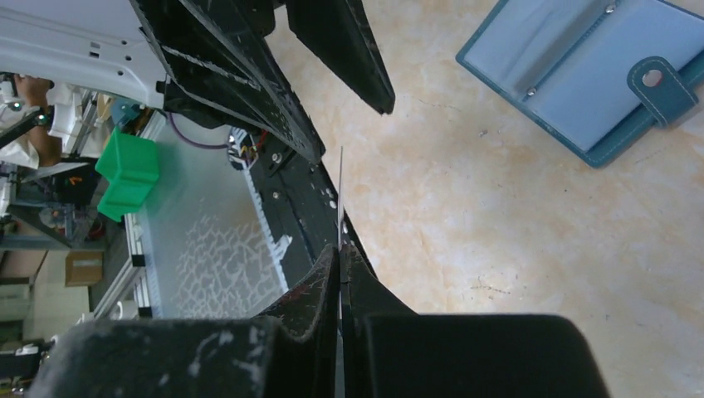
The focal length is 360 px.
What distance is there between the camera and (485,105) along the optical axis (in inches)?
12.30

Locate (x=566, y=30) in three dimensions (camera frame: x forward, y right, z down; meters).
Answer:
(0.265, 0.160, -0.128)

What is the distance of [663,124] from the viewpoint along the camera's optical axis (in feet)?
0.714

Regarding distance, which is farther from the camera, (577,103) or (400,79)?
(400,79)

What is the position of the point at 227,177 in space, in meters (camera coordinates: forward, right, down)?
(0.573, -0.199, -0.038)

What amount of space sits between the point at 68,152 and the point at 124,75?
1.165 meters

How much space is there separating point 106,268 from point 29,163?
97.08 inches

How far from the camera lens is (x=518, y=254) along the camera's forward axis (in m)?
0.281

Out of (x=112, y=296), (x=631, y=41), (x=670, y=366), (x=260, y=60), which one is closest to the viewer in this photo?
(x=260, y=60)

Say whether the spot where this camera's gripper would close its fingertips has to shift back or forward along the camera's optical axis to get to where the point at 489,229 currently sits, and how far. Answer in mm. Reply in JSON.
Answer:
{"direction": "forward", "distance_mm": 150}

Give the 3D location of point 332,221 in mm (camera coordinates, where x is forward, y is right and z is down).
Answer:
(413, -23, 23)

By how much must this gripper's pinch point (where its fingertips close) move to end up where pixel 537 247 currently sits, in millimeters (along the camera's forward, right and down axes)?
(124, 145, 15)

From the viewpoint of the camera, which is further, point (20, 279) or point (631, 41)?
point (20, 279)

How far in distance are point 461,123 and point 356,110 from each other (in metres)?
0.133

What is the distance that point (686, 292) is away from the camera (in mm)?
215

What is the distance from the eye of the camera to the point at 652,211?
0.754 feet

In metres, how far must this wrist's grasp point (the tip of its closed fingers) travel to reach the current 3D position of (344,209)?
0.260

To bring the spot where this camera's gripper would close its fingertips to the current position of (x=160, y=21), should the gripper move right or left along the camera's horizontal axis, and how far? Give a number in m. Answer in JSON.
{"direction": "left", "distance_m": 0.073}

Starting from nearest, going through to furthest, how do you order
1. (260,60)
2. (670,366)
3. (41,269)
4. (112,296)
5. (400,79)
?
1. (260,60)
2. (670,366)
3. (400,79)
4. (112,296)
5. (41,269)

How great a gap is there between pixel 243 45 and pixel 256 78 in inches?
0.49

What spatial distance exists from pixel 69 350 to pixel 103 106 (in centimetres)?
114.4

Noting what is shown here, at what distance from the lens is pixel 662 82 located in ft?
0.680

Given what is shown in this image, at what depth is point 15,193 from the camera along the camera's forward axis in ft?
7.365

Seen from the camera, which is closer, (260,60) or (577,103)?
(260,60)

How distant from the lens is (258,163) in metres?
0.520

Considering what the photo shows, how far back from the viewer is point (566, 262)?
0.849 feet

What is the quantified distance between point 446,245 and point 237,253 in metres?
0.330
